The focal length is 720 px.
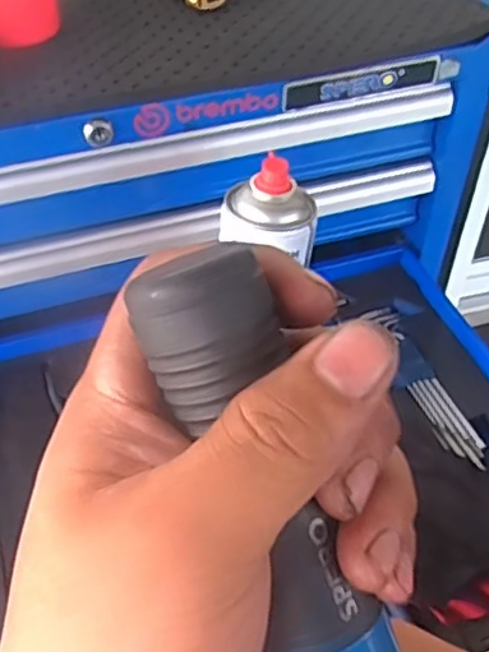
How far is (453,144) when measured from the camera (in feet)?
2.19

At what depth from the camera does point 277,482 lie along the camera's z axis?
133 millimetres

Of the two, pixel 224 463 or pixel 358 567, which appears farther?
pixel 358 567

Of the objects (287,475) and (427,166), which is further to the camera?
(427,166)

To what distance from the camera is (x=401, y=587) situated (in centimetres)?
16.5

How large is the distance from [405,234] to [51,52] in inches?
15.05

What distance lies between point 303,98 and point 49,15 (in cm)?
20.5

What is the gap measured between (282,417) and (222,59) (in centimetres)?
46.6

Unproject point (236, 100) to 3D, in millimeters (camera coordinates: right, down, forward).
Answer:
(-6, -168, 547)

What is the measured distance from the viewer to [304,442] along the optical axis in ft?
0.44

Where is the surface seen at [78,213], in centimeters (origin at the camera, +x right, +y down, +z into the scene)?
(-16.3, -11.0, 70.8)

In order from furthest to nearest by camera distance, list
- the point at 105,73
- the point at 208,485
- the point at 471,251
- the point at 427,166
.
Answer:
1. the point at 471,251
2. the point at 427,166
3. the point at 105,73
4. the point at 208,485

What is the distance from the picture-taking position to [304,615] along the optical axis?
0.554ft

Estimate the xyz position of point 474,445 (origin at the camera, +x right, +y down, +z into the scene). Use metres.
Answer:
(0.192, 0.101, 0.604)

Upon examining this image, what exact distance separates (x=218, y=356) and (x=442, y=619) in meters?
0.41

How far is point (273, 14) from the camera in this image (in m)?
0.60

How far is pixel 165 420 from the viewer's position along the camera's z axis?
0.514 feet

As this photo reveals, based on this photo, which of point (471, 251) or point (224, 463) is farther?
point (471, 251)

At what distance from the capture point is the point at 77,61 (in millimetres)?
539

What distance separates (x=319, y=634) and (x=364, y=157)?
1.855 feet

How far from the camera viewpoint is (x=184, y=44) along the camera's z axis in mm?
565

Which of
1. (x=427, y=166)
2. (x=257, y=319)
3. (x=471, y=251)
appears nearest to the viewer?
(x=257, y=319)

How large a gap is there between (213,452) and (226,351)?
2.5 centimetres
